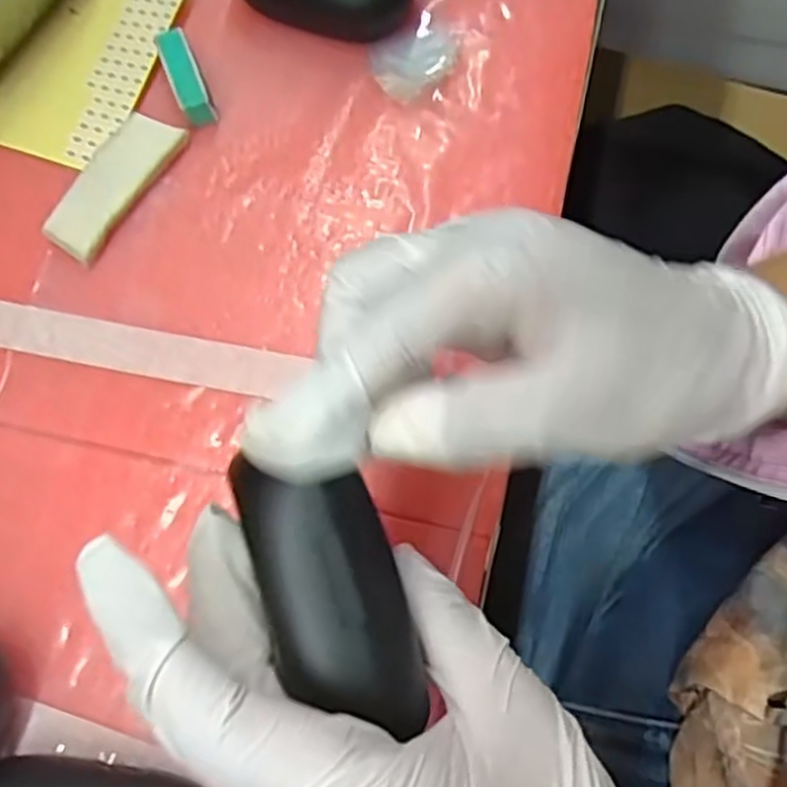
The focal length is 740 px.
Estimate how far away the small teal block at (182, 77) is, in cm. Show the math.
Opposite edges: (166, 30), (204, 126)
Real size ≈ 4.5 cm
Size in the image = √((204 − 166)² + (126 − 30)²) = 103 px
Distance from the camera = focal length × real size ÷ size in the image = 740 × 4.5 ÷ 103 = 32.3 cm
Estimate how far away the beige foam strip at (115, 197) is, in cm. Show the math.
Opposite edges: (161, 122), (60, 248)
Real size ≈ 6.8 cm
Size in the image = √((161 − 60)² + (248 − 122)²) = 161 px
Distance from the camera = focal length × real size ÷ size in the image = 740 × 6.8 ÷ 161 = 31.3 cm
